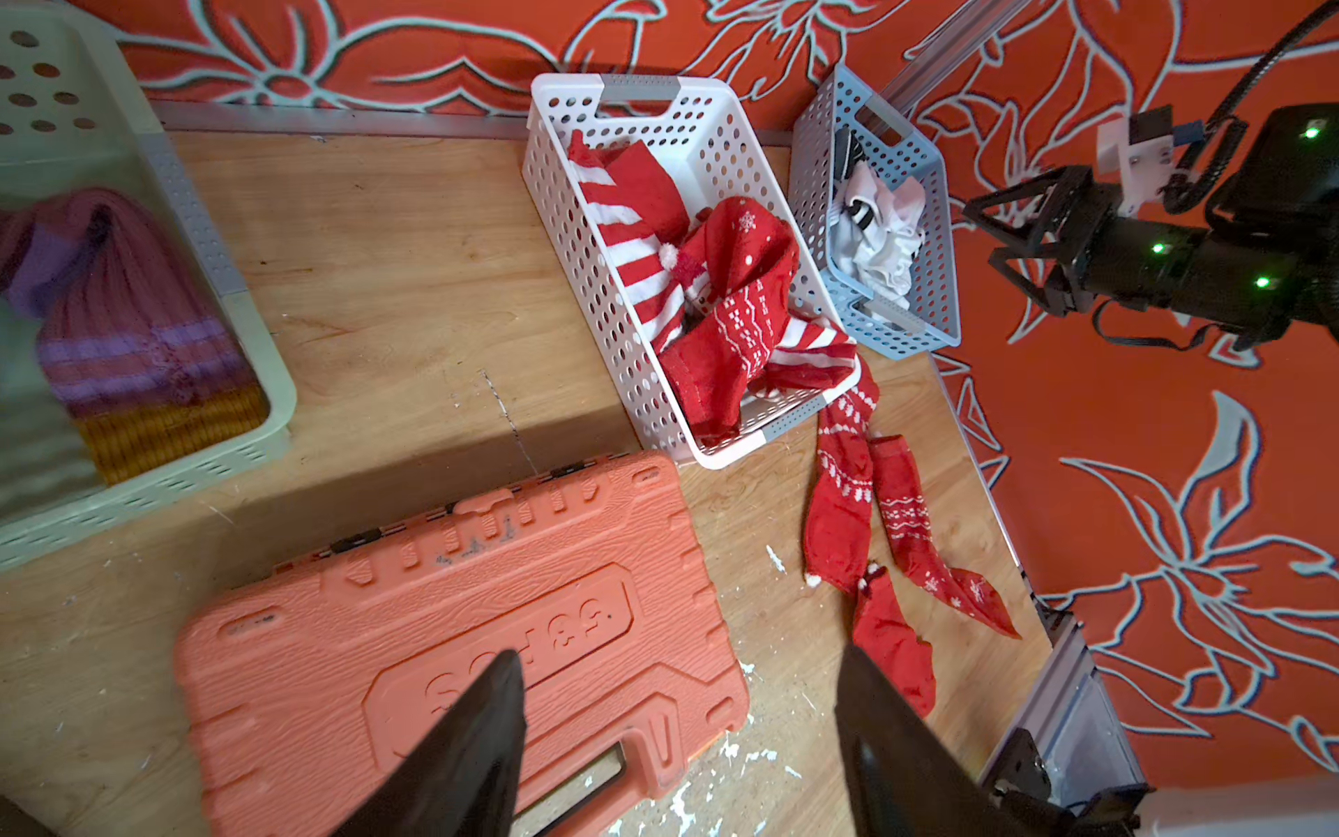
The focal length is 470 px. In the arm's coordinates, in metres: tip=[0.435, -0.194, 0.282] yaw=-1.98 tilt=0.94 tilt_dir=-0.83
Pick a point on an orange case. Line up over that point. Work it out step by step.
Orange case: pixel (323, 667)
Spot straight below the gripper: (499, 623)
Gap right in the image ≈ -0.077 m
Gap up in the image ≈ -0.016 m
Image right, in the arm's axes = (cos(yaw), sin(yaw)) = (cos(-1.98), sin(-1.98)) = (-0.398, -0.917)
Image up, in the arm's axes = (-sin(yaw), cos(yaw)) = (0.917, -0.398)
Move = gap right × image right + gap up × image up = -0.077 × (-0.398, -0.917) + (-0.016) × (0.917, -0.398) = (0.016, 0.077) m
Goal = tip + move = (0.435, -0.194) + (0.016, 0.077) = (0.451, -0.117) m
Distance to move = √(0.016² + 0.077²) = 0.079 m
Lined up to begin with (within 0.02 m)? 0.079 ≥ 0.02, so no
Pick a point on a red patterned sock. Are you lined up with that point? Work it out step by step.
Red patterned sock: pixel (886, 637)
Spot straight below the gripper: (499, 623)
Gap right in the image ≈ 0.374 m
Gap up in the image ≈ -0.024 m
Image right, in the arm's axes = (cos(yaw), sin(yaw)) = (cos(-1.98), sin(-1.98)) = (-0.398, -0.917)
Image up, in the arm's axes = (-sin(yaw), cos(yaw)) = (0.917, -0.398)
Move = gap right × image right + gap up × image up = 0.374 × (-0.398, -0.917) + (-0.024) × (0.917, -0.398) = (-0.171, -0.333) m
Goal = tip + move = (0.435, -0.194) + (-0.171, -0.333) = (0.264, -0.527) m
Distance to move = √((-0.171)² + (-0.333)²) = 0.374 m
Lined up (within 0.02 m)? 0.374 ≥ 0.02, so no
